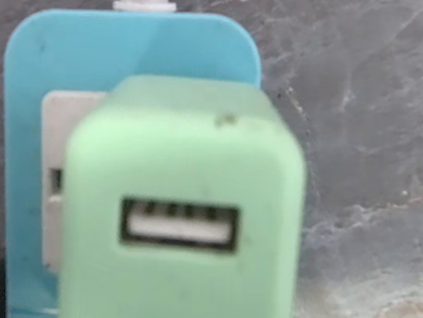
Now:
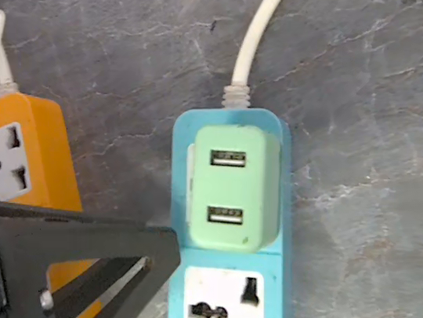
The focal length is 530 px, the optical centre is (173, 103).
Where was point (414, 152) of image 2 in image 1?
out of view
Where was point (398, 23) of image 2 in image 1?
out of view
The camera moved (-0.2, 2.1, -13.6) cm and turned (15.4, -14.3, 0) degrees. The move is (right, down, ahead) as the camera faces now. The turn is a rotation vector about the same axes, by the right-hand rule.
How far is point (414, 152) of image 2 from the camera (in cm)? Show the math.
Match in image 1: out of view, so can't triangulate
Depth ~ 23.3 cm
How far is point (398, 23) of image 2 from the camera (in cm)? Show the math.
Match in image 1: out of view, so can't triangulate
Depth ~ 24.2 cm
